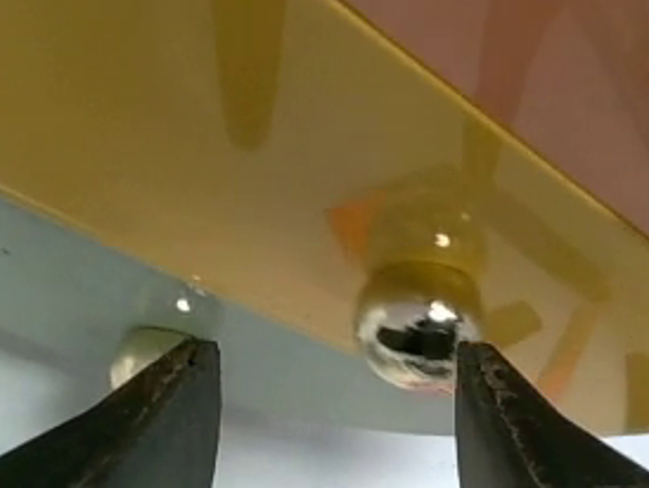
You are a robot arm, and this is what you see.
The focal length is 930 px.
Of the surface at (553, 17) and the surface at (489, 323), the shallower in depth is the surface at (553, 17).
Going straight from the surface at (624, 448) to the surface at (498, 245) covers 34.7 centimetres.
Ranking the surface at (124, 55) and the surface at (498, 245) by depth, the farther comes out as the surface at (498, 245).
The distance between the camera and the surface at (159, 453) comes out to 11.2 centimetres.
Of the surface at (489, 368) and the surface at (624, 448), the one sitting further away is the surface at (624, 448).
